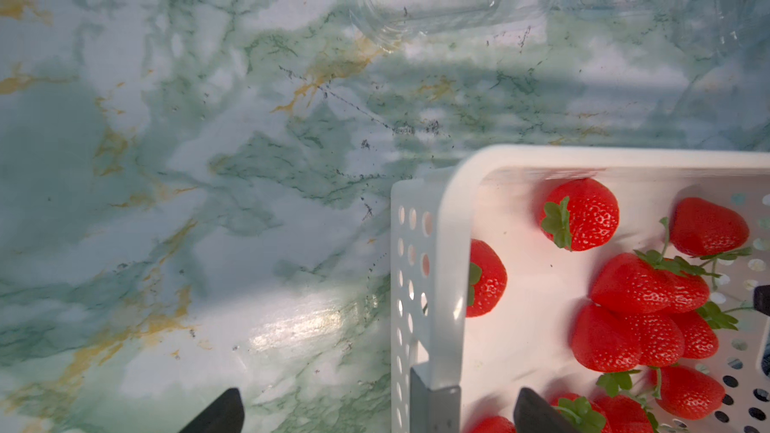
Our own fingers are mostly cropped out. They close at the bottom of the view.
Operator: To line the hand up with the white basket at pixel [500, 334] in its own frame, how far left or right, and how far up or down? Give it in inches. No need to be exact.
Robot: Right: 4 in, down: 2 in.
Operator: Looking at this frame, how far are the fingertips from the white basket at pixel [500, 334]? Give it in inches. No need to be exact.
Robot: 5 in.
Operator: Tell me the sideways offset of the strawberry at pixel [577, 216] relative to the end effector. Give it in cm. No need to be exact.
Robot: Right: 12 cm.
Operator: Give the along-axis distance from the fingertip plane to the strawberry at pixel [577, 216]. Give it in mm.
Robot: 91 mm.
